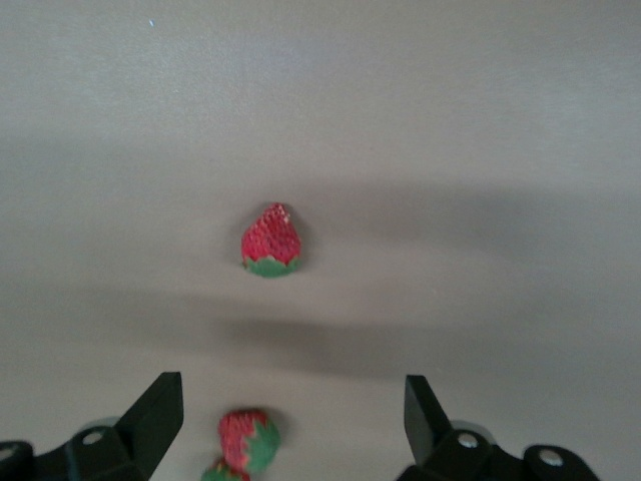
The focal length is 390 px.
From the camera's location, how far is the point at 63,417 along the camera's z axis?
242 millimetres

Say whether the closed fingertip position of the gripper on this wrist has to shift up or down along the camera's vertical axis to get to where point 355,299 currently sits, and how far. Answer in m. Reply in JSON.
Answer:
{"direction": "up", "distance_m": 0.027}

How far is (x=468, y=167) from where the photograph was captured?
19.9 centimetres

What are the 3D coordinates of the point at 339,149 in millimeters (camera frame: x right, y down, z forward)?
(8, -47, 197)

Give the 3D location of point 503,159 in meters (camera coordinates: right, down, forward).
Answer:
(0.092, -0.042, 0.197)

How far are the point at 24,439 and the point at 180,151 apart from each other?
21.4 cm

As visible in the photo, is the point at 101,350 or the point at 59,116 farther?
the point at 101,350

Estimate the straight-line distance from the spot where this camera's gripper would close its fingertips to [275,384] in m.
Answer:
0.078

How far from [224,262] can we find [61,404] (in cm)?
14.3

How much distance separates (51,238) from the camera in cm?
21.0

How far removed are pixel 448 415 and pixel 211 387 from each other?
147mm

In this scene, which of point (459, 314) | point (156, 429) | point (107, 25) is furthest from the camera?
point (459, 314)

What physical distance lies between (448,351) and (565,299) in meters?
0.071

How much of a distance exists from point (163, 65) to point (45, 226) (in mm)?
109

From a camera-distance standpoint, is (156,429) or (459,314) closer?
(156,429)

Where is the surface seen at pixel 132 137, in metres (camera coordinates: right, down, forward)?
(-0.097, -0.053, 0.196)

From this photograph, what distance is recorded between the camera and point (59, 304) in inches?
8.71

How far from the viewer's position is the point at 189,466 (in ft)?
0.826

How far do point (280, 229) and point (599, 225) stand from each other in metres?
0.169

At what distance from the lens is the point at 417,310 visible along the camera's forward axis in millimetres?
221

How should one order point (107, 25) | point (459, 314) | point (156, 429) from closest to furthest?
point (156, 429) → point (107, 25) → point (459, 314)

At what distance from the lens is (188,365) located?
0.232m

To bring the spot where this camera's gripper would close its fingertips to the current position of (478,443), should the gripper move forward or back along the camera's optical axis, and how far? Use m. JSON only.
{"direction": "back", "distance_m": 0.061}

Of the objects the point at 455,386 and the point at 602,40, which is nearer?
the point at 602,40

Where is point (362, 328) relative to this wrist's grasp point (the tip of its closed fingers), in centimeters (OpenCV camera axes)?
(3.3, -1.0, 6.1)

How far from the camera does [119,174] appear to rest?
0.201 m

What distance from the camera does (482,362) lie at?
229 mm
